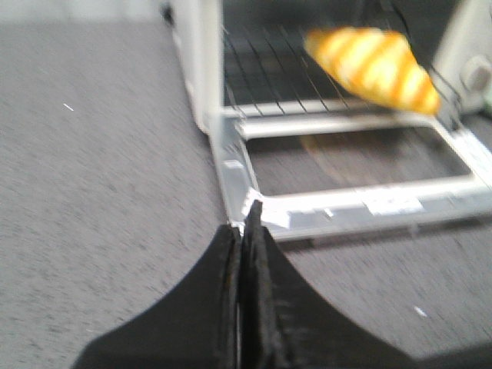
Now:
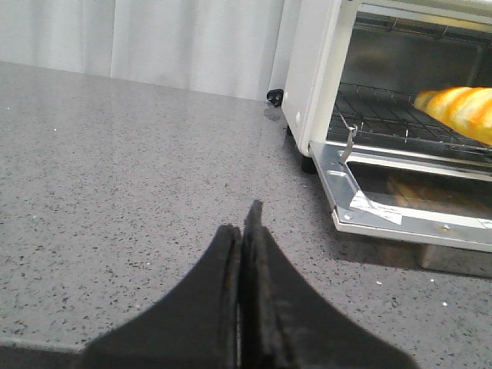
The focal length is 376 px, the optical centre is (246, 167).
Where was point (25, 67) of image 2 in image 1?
out of view
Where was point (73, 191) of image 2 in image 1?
out of view
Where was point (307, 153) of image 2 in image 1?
[204, 129]
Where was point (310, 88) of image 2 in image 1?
[194, 66]
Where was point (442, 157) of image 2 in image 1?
[335, 104]
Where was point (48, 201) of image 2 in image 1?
out of view
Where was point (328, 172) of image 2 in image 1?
[224, 164]
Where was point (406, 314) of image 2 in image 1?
hidden
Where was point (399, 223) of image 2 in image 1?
[286, 224]
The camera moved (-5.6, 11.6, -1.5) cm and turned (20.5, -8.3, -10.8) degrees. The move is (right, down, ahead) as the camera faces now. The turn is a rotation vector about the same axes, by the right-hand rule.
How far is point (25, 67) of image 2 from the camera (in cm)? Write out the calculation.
In image 1: out of view, so can't triangulate
Depth by eye ≈ 73.0 cm
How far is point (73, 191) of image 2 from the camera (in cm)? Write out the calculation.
In image 1: out of view, so can't triangulate
Depth by eye ≈ 32.1 cm
